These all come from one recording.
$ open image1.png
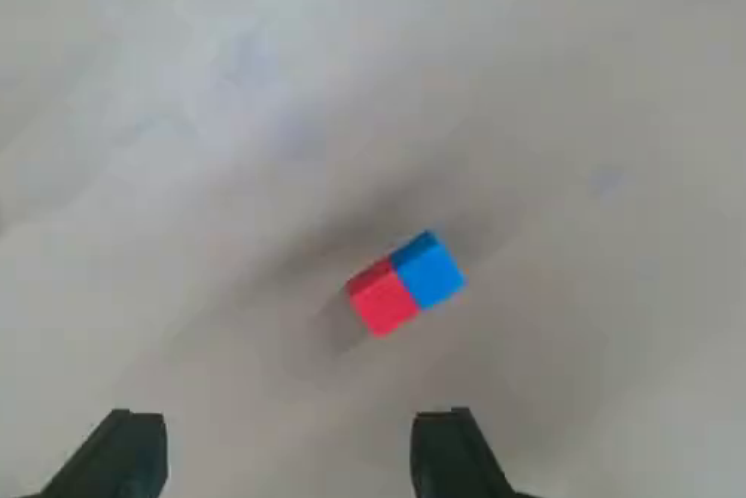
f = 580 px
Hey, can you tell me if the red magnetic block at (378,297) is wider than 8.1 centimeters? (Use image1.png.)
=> No.
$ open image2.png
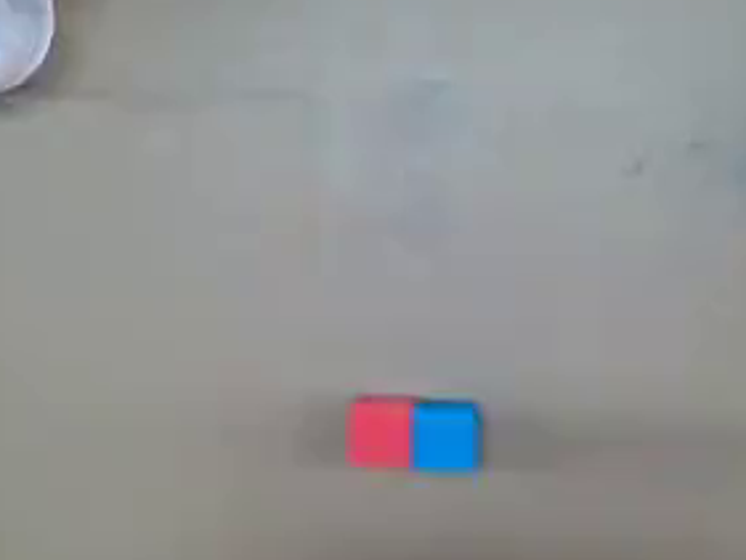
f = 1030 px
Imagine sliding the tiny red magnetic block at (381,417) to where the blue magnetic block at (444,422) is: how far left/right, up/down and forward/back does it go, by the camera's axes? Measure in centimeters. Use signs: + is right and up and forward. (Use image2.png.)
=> [+3.5, -0.3, -0.2]
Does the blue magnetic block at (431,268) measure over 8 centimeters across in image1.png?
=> No.
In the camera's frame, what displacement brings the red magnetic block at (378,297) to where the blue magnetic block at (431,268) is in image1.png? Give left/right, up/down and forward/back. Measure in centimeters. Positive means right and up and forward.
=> [+3.4, +1.8, +0.0]
